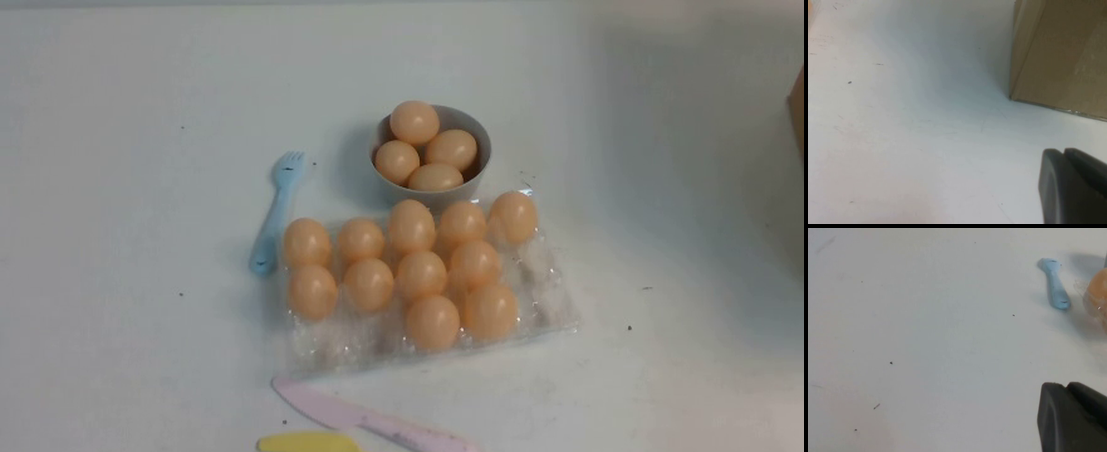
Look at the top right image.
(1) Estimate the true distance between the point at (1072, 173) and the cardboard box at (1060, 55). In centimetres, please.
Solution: 20.6 cm
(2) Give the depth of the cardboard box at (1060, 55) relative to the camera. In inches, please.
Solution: 10.7 in
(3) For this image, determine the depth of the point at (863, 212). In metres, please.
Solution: 0.216 m
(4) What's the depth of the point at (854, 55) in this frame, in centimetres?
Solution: 35.5 cm
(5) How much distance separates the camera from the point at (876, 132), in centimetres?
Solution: 27.2 cm
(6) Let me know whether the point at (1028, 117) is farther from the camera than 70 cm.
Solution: No
